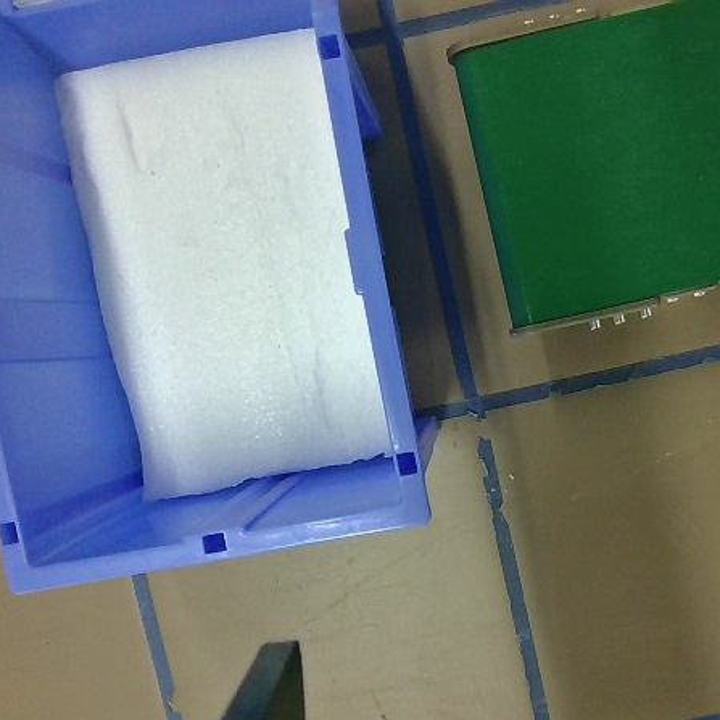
[INFO] jaw tips to the white foam sheet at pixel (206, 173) forward along the gripper's axis: 11.7 inches.
[INFO] the white foam sheet side-to-side offset from the gripper axis: 6.6 inches to the left.
[INFO] Wrist image vertical direction from the gripper axis for the white foam sheet: Up.
